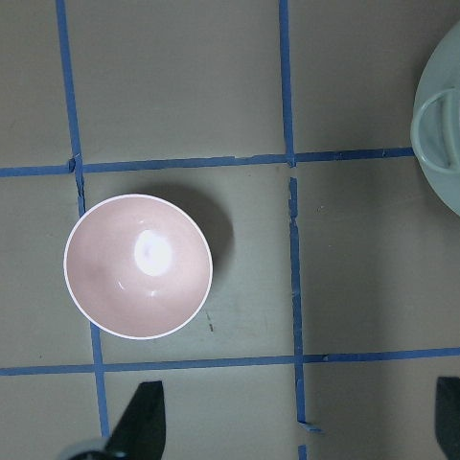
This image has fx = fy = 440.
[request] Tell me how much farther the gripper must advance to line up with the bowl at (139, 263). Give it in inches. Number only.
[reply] 13.6
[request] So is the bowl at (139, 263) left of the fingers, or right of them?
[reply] left
